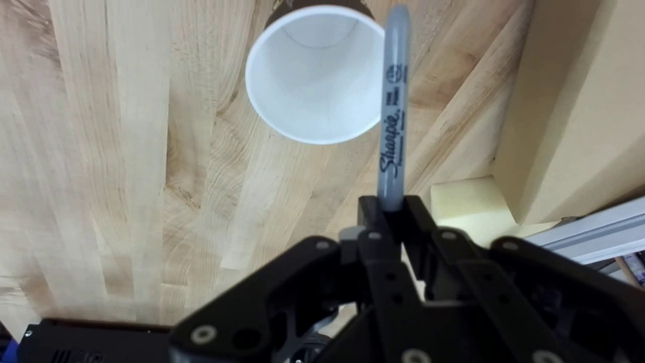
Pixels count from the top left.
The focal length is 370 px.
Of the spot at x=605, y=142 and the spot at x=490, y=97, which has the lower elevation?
the spot at x=490, y=97
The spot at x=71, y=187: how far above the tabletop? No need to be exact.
approximately 0 cm
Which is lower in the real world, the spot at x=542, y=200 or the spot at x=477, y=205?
the spot at x=477, y=205
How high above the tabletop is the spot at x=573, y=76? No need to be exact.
approximately 9 cm
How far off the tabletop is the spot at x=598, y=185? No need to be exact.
approximately 9 cm
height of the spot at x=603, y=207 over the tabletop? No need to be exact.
approximately 9 cm
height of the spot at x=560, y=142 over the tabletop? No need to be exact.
approximately 9 cm
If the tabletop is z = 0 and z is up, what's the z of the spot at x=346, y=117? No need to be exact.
approximately 9 cm
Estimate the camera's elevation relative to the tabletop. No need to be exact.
approximately 29 cm
